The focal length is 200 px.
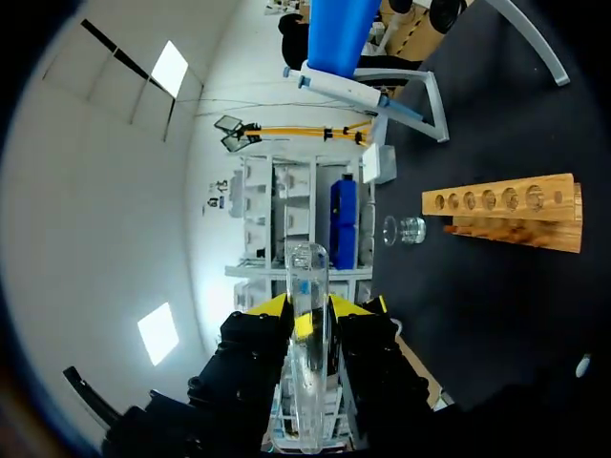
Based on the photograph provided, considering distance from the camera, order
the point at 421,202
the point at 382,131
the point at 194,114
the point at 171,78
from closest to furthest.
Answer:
the point at 421,202 → the point at 382,131 → the point at 171,78 → the point at 194,114

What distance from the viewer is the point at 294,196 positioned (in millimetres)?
1871

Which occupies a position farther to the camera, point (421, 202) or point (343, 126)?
point (343, 126)

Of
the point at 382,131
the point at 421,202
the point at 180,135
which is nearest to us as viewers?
the point at 421,202

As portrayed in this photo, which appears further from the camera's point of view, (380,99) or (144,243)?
(144,243)

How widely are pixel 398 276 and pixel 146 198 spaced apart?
2259 millimetres

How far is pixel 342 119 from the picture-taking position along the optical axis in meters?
2.318

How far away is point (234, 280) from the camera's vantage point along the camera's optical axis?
94.92 inches

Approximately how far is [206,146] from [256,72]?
4.389 feet

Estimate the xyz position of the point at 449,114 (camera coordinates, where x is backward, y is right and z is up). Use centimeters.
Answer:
(-27.1, 26.3, 20.3)

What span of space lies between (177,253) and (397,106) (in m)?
2.726

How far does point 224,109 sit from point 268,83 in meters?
0.712

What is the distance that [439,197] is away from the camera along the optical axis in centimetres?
23.6

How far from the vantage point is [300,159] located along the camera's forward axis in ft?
7.342

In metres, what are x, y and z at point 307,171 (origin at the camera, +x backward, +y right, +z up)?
(-1.905, -0.017, 0.499)

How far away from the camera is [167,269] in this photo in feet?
6.416

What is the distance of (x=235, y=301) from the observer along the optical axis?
197.5cm

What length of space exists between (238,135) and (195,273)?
1.922 metres

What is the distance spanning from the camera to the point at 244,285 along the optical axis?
205.3 centimetres

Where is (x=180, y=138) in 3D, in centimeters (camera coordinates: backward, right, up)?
(-206.5, -167.3, 109.5)

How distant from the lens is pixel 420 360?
328mm

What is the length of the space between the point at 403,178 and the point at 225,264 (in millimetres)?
2415
